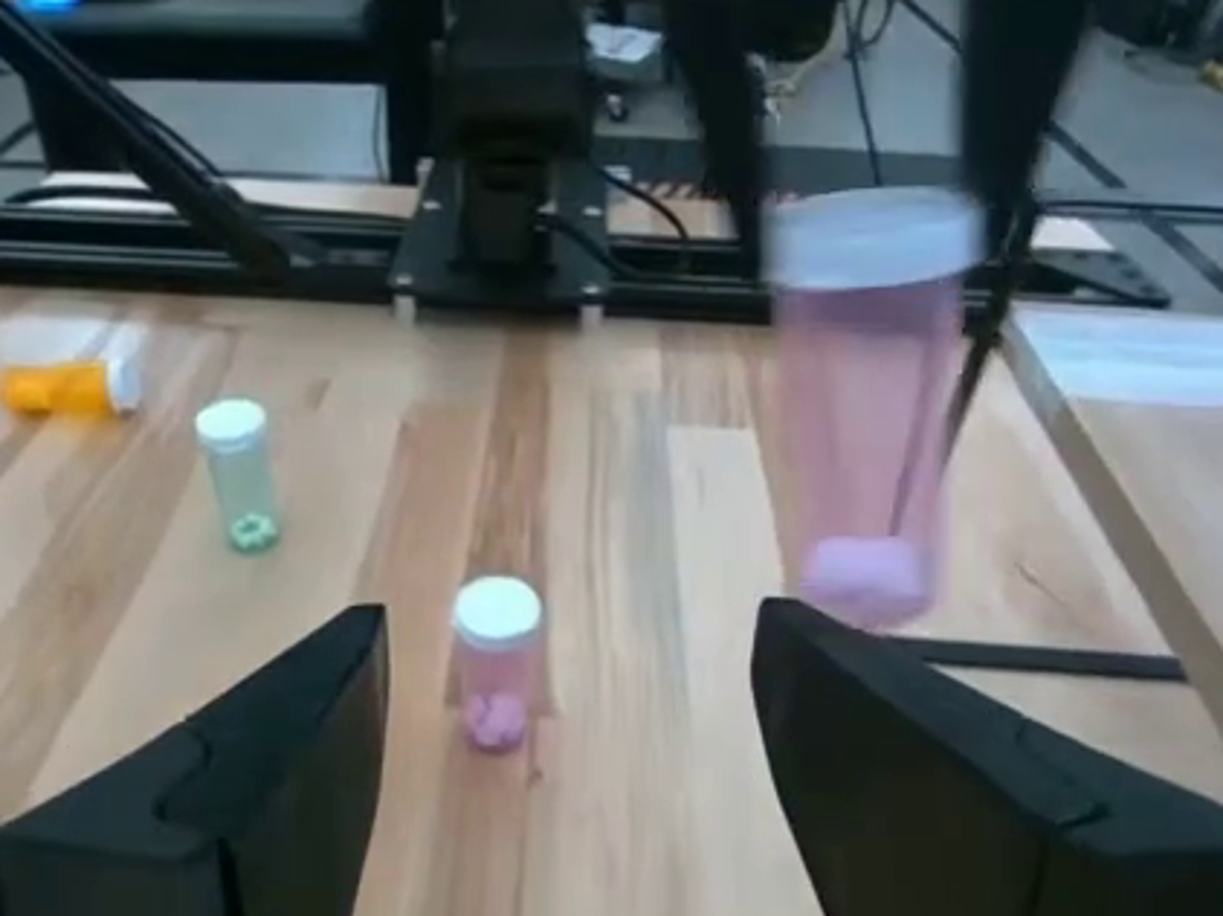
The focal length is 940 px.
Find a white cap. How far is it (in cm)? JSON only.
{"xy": [865, 236], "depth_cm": 11.6}
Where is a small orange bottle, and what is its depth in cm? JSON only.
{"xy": [85, 389], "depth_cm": 46.4}
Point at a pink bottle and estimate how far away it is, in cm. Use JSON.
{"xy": [497, 604], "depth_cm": 28.9}
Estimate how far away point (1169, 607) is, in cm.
18.2
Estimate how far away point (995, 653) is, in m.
0.357
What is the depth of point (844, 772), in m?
0.083
